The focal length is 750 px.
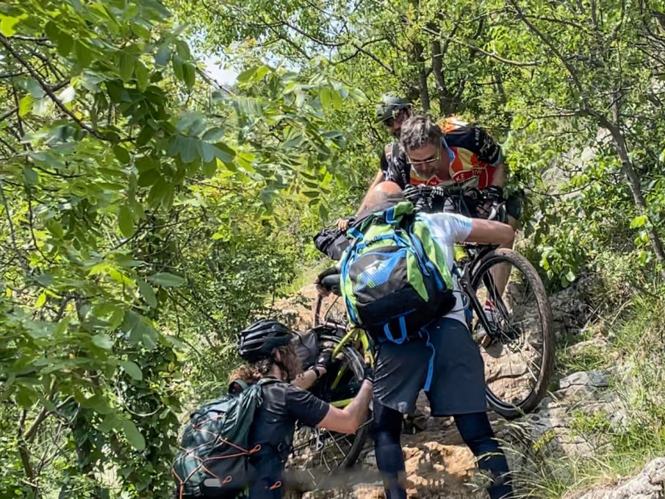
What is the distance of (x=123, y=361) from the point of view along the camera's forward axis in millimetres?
2775

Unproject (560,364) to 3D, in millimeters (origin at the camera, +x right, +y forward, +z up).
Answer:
(1600, 5266, -810)

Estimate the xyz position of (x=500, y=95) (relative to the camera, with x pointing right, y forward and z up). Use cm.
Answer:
(152, 680, 140)

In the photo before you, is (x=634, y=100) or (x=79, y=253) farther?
(x=634, y=100)

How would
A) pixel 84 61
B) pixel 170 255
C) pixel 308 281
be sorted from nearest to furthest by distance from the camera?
pixel 84 61
pixel 170 255
pixel 308 281

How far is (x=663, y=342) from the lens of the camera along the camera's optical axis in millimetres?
4447

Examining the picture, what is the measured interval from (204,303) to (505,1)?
3760 millimetres

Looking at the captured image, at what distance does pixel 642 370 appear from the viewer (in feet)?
14.1

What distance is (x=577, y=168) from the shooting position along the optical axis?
505 cm

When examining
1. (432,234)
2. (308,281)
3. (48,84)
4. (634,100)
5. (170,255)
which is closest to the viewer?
(48,84)

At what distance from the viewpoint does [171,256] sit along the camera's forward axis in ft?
21.0

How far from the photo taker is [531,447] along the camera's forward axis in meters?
4.33

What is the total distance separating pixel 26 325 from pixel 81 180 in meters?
0.64

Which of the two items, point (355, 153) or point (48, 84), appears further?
point (355, 153)

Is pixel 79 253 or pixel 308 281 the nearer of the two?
pixel 79 253

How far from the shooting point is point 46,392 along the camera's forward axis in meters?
2.83

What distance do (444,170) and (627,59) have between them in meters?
1.40

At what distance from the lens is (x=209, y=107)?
3.29 m

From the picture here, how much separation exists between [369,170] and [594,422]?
401 cm

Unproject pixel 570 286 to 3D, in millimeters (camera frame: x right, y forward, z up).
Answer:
(1966, 6190, -309)

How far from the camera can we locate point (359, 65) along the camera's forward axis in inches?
296

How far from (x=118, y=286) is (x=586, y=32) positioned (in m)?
3.25

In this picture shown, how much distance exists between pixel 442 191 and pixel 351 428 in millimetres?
1871
